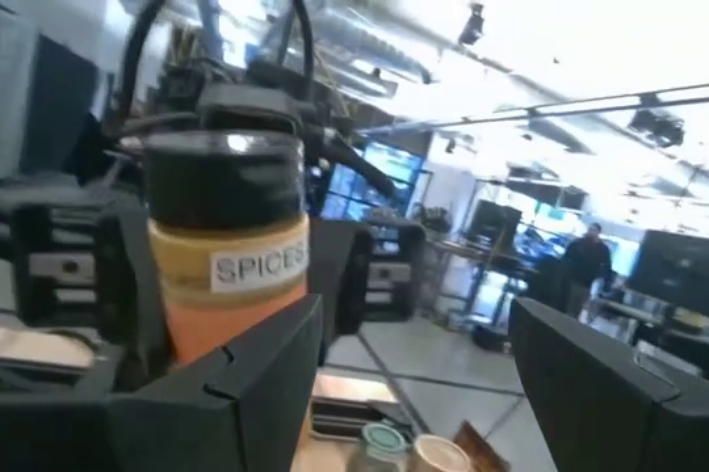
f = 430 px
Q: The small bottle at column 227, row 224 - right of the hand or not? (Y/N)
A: N
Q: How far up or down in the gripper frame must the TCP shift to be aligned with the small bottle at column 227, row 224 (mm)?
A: up by 19
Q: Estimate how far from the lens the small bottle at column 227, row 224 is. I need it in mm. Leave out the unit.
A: 114
